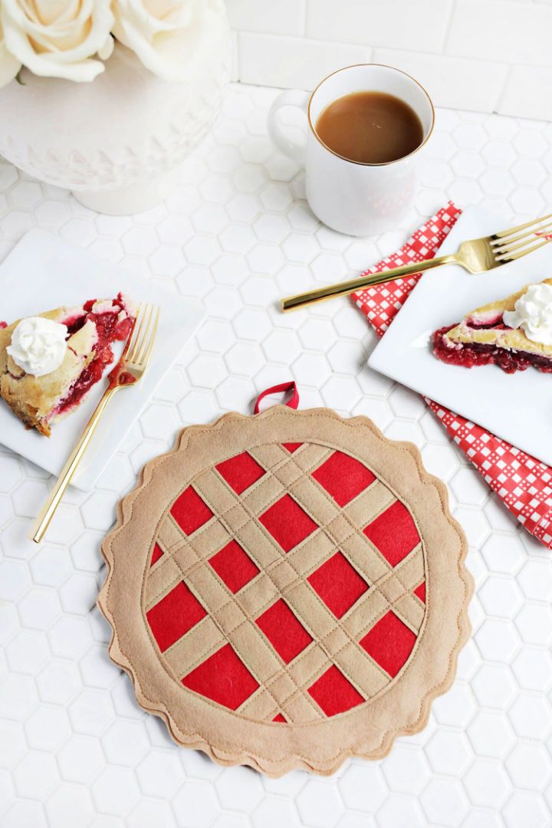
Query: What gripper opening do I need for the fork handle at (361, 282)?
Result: 9 mm
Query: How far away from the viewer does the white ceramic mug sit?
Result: 725 mm
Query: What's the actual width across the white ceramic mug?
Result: 95 mm
